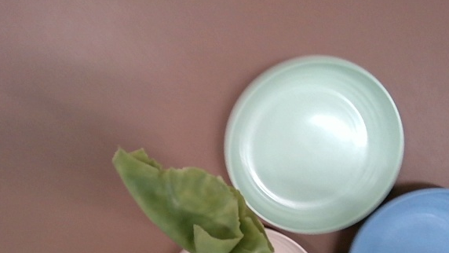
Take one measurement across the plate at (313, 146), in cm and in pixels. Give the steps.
Actual size: about 20.3 cm
Edge pixels: (262, 74), (367, 214)
Apparent size = sqrt((367 - 262)^2 + (214 - 74)^2) = 175 px
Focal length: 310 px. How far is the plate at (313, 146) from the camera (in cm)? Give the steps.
Depth = focal length * actual size / apparent size = 310 * 20.3 / 175 = 36.0 cm
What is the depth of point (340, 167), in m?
0.362
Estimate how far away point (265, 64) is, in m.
0.344
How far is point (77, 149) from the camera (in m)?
0.366
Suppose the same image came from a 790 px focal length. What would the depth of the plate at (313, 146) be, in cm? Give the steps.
Depth = focal length * actual size / apparent size = 790 * 20.3 / 175 = 91.6 cm
